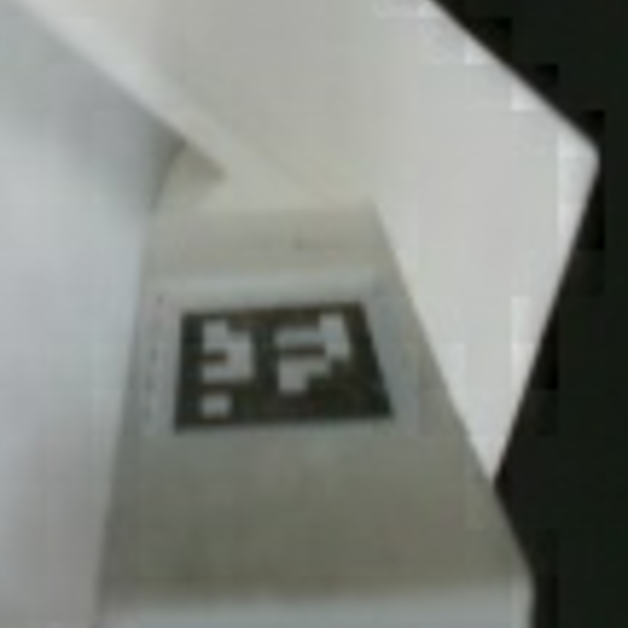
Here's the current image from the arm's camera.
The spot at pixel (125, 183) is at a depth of 15.1 cm.
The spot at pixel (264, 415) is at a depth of 8.1 cm.
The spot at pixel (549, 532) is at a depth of 18.1 cm.
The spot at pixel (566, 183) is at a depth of 13.6 cm.
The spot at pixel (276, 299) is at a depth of 9.6 cm.
